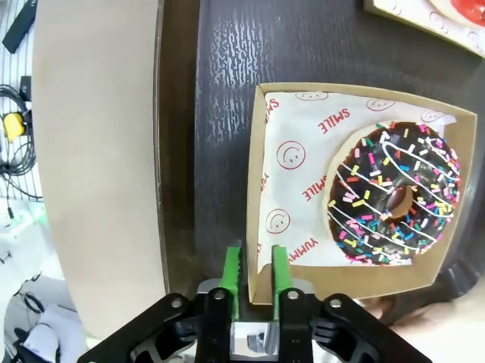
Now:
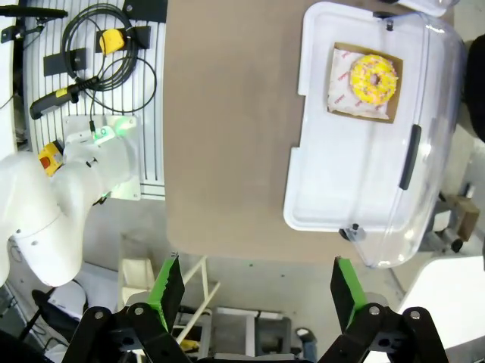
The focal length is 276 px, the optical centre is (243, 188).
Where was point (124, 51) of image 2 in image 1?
[27, 136]
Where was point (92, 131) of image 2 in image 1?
[11, 217]
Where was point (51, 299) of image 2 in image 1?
[26, 342]
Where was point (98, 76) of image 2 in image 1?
[8, 163]
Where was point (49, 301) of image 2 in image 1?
[24, 344]
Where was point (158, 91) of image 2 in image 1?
hidden
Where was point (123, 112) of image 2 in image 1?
[36, 197]
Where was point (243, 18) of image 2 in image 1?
[101, 111]
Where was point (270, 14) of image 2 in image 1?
[129, 101]
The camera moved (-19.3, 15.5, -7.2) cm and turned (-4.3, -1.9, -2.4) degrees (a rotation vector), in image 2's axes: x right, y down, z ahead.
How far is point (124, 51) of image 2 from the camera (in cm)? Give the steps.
Same point in image 1: (27, 136)
Lens distortion: too large to triangulate
Depth ≈ 57.1 cm
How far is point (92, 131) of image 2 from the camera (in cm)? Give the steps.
Same point in image 1: (11, 217)
Lens distortion: too large to triangulate
Depth ≈ 60.5 cm
